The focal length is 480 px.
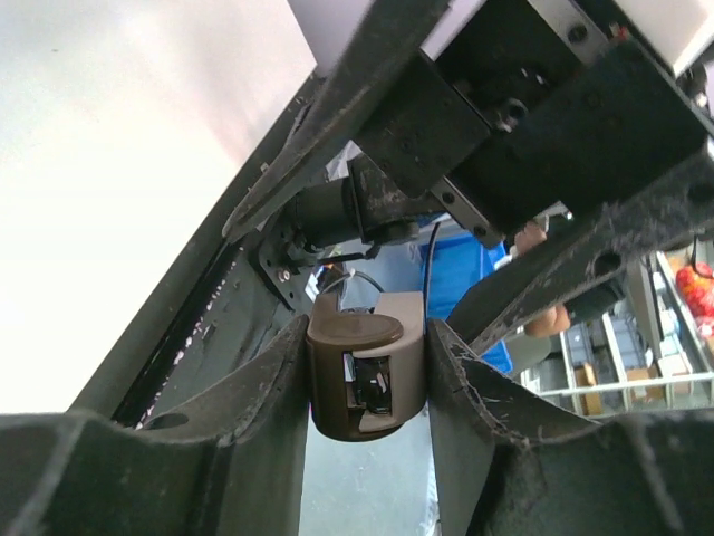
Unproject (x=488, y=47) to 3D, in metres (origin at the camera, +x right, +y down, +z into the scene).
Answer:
(0.046, -0.078, 0.168)

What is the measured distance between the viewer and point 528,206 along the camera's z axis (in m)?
0.19

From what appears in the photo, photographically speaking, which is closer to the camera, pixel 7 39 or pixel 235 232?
pixel 235 232

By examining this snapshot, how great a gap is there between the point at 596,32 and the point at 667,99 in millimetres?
30

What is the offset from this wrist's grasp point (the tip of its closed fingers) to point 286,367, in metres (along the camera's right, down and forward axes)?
(-0.019, 0.002, -0.047)

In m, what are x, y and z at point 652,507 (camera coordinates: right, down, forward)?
(0.020, 0.016, 0.031)

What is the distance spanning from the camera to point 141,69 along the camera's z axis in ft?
1.15

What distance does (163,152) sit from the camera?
0.35 m

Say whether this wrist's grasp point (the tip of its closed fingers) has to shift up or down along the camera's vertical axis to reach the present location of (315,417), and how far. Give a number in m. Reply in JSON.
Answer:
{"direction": "down", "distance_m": 0.020}

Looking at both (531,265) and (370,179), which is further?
(370,179)

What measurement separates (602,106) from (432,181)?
0.07 meters

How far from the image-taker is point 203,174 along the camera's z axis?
0.39 metres

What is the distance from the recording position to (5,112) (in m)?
0.26

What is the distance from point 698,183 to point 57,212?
0.30 meters

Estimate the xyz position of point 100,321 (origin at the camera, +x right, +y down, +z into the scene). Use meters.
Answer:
(-0.146, 0.030, 0.279)

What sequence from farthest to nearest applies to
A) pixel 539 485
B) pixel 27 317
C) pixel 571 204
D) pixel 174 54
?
pixel 174 54 > pixel 27 317 > pixel 571 204 > pixel 539 485

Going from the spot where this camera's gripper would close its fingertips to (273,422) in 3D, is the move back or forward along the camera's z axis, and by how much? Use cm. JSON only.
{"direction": "back", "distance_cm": 6.9}

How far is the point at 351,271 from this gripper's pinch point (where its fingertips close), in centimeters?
42.7

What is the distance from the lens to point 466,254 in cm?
80.5

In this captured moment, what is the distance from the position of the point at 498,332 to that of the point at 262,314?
0.29 meters

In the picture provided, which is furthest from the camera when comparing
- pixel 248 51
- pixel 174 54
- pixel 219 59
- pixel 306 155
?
pixel 248 51

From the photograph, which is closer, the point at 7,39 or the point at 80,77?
the point at 7,39

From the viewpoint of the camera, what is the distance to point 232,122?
1.440 ft

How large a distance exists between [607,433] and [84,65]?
1.170ft

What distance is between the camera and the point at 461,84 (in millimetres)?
176

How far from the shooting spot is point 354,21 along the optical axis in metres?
0.65

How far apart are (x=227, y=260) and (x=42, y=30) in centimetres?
18.6
